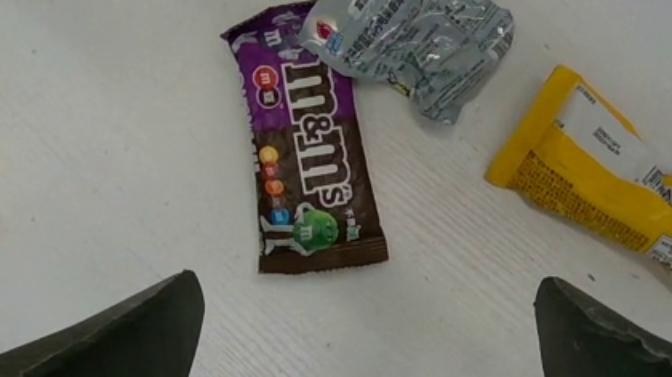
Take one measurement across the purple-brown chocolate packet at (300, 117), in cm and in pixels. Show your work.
Real span ≈ 12.8 cm
Endpoints: (283, 5), (325, 269)
Apparent span = √((325 − 283)² + (269 − 5)²) = 267 px
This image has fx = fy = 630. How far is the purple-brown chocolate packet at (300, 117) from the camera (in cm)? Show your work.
Depth = focal length × real span ÷ apparent span = 630 × 12.8 ÷ 267 = 30.2 cm
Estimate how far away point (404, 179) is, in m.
0.314
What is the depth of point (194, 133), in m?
0.316
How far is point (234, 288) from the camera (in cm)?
31.1
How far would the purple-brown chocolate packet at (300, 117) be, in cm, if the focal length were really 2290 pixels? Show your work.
Depth = focal length × real span ÷ apparent span = 2290 × 12.8 ÷ 267 = 109.8 cm
